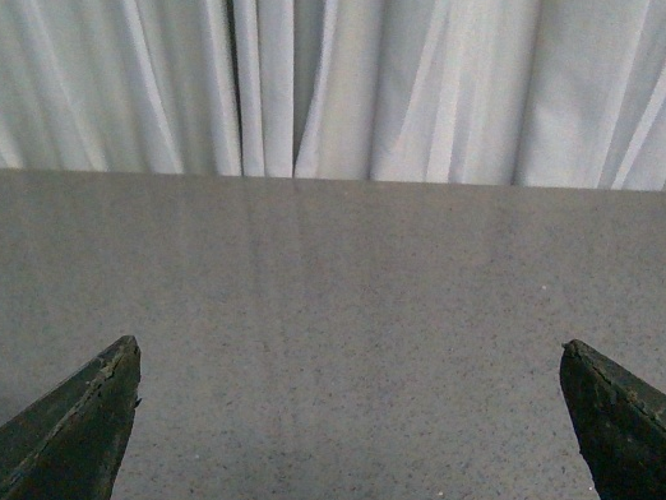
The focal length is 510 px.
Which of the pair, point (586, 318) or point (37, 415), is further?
point (586, 318)

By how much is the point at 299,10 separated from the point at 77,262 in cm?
36.4

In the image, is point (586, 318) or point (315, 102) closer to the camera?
point (586, 318)

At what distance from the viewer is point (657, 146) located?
0.588 metres

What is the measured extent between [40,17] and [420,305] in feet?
1.884

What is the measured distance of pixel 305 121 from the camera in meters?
0.636

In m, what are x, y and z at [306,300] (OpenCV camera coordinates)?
(-0.024, 0.046, 0.467)

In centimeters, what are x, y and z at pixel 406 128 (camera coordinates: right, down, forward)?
(8.8, -14.6, 61.1)

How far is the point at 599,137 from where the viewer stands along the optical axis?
0.584 meters

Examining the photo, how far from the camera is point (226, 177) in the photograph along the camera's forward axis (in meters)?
0.687

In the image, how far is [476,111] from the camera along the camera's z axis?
0.607m

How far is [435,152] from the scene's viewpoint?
63.2cm

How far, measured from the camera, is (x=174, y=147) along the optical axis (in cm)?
70.3

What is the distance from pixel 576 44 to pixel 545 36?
0.106 feet

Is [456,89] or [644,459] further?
[456,89]

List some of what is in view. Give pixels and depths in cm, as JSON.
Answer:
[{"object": "white curtain", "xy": [309, 42], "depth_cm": 57.3}]

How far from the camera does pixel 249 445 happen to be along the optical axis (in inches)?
13.36

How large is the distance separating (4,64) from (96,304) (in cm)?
43.3
